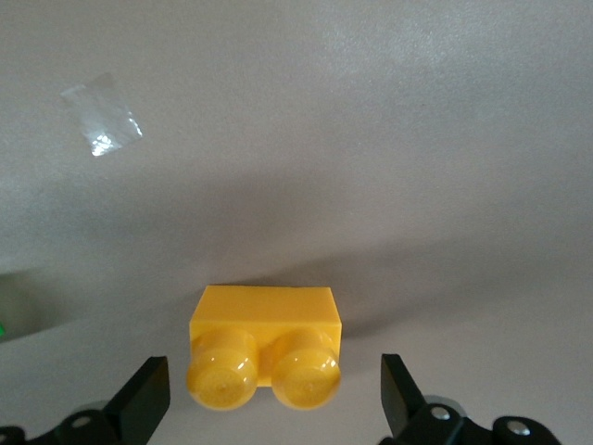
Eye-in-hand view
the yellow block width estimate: 0.060 m.
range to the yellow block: 0.147 m.
